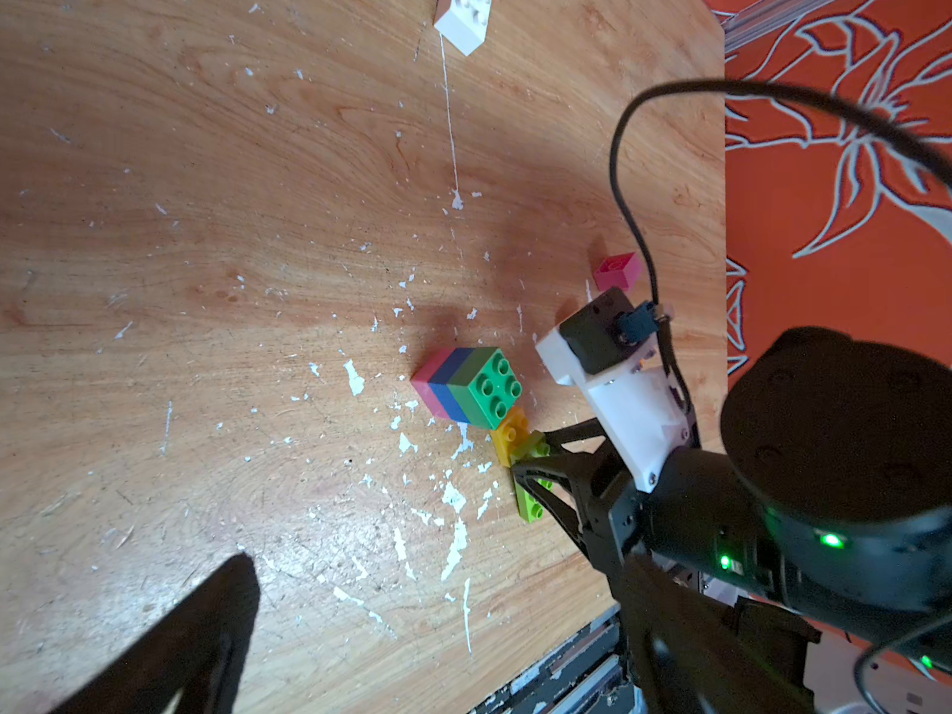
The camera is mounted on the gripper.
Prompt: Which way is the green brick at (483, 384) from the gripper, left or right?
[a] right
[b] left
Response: a

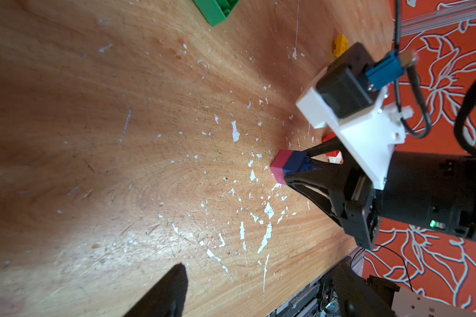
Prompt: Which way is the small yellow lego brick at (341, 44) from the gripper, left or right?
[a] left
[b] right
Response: b

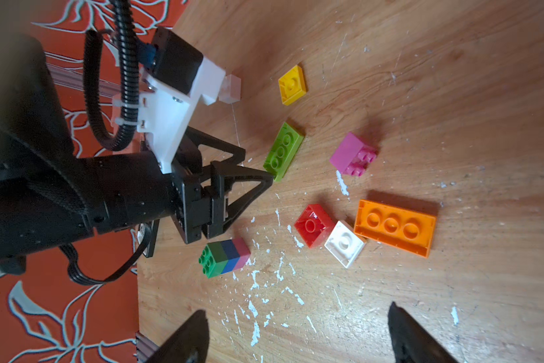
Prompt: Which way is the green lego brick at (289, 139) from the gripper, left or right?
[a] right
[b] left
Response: b

